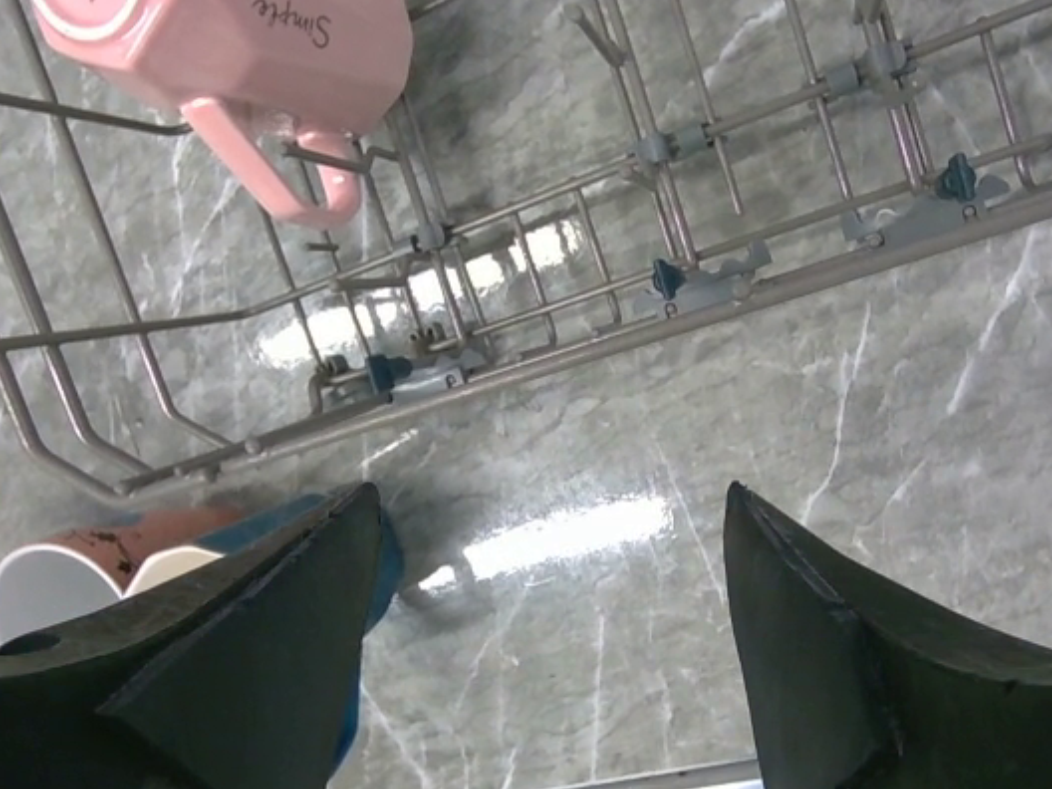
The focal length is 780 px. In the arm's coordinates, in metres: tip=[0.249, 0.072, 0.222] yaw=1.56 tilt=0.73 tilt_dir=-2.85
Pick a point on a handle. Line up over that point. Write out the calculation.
Handle: pixel (208, 116)
Spot straight below the gripper: (691, 367)
Gap right in the image ≈ -0.144 m
Gap up in the image ≈ 0.093 m
Image right, in the arm's axes = (cos(yaw), sin(yaw)) = (cos(1.56), sin(1.56)) = (0.011, 1.000)
Image up, in the arm's axes = (-sin(yaw), cos(yaw)) = (-1.000, 0.011)
Move = gap right × image right + gap up × image up = -0.144 × (0.011, 1.000) + 0.093 × (-1.000, 0.011) = (-0.095, -0.143) m
Target = tip + move = (0.249, 0.072) + (-0.095, -0.143) = (0.154, -0.071) m
Distance to move = √((-0.095)² + (-0.143)²) = 0.172 m
Lined up before moving (within 0.02 m)? 0.172 ≥ 0.02, so no
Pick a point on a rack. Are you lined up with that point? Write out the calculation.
Rack: pixel (660, 285)
Spot straight below the gripper: (691, 367)
Gap right in the image ≈ 0.005 m (measured in the arm's xy plane; from this camera angle, the point appears left of the landing spot)
Gap up in the image ≈ 0.039 m
Image right, in the arm's axes = (cos(yaw), sin(yaw)) = (cos(1.56), sin(1.56)) = (0.011, 1.000)
Image up, in the arm's axes = (-sin(yaw), cos(yaw)) = (-1.000, 0.011)
Move = gap right × image right + gap up × image up = 0.005 × (0.011, 1.000) + 0.039 × (-1.000, 0.011) = (-0.039, 0.005) m
Target = tip + move = (0.249, 0.072) + (-0.039, 0.005) = (0.210, 0.077) m
Distance to move = √((-0.039)² + 0.005²) = 0.039 m
Lined up (within 0.02 m)? 0.039 ≥ 0.02, so no
